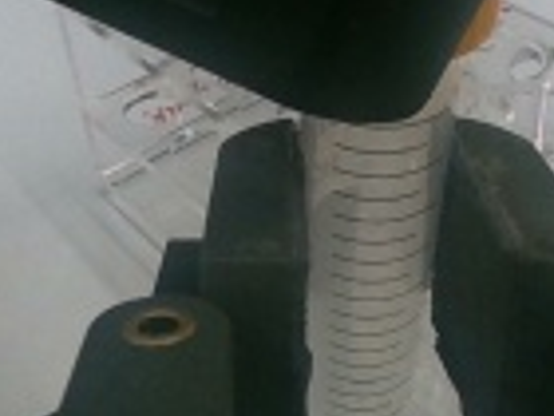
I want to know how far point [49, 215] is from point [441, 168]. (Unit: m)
0.201 m
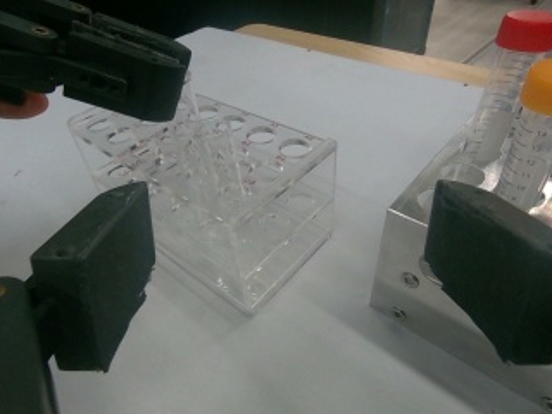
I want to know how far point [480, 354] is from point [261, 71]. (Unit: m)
0.379 m
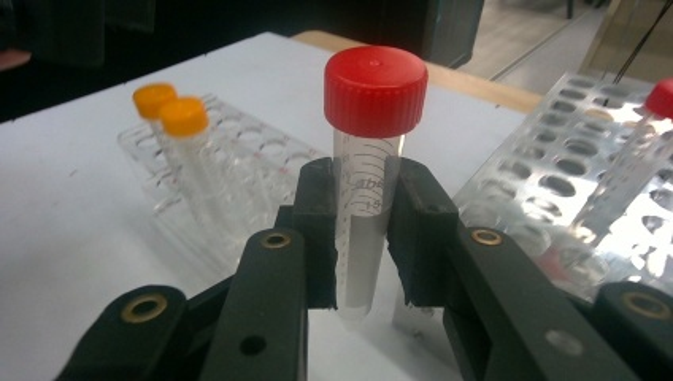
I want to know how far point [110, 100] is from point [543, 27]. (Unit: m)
3.133 m
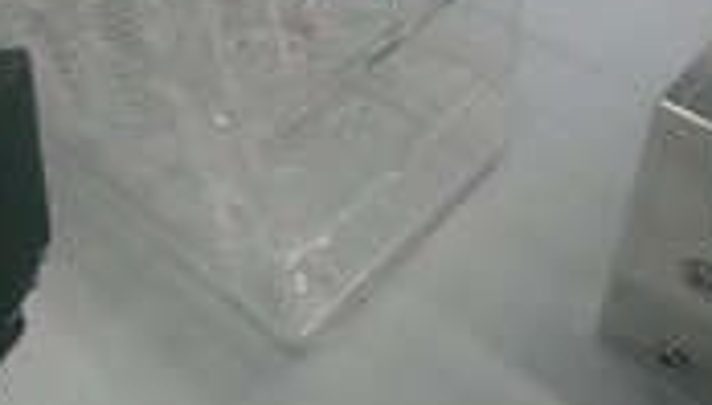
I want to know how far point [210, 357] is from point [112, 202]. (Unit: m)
0.057 m
